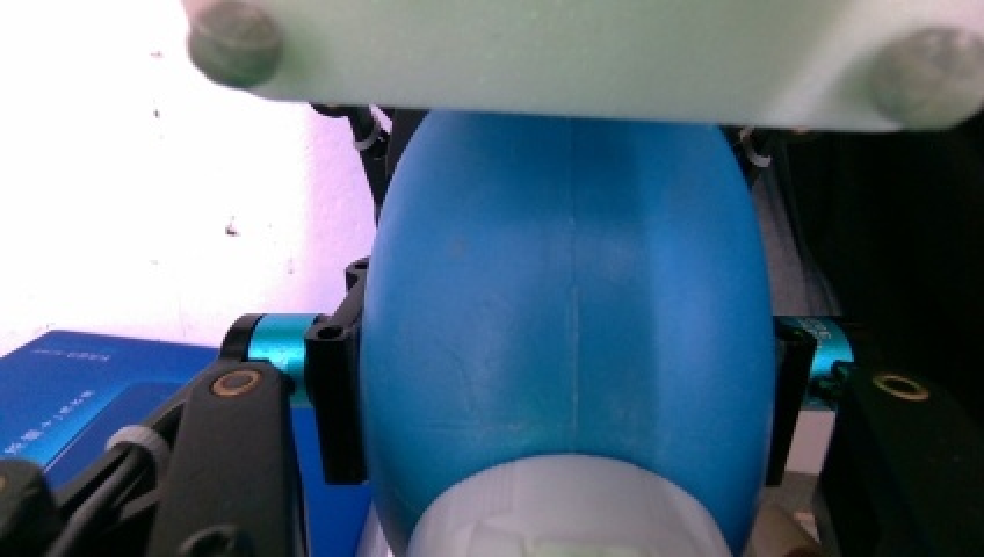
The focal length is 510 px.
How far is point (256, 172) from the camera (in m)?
0.297
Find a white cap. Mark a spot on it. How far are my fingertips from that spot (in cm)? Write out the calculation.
Where the fingertips would meet: pixel (535, 311), depth ≈ 11.4 cm
White cap: pixel (572, 504), depth ≈ 5.5 cm
Forward = object depth - fingertip depth = 5.5 - 11.4 = -5.9 cm
Right of the fingertips ≈ -0.1 cm
Down from the fingertips ≈ 1.7 cm
Straight-line distance = √(forward² + right² + down²) = √((-5.9)² + (-0.1)² + 1.7²) = 6.1 cm
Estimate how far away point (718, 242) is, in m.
0.067
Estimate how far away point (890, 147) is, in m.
0.305
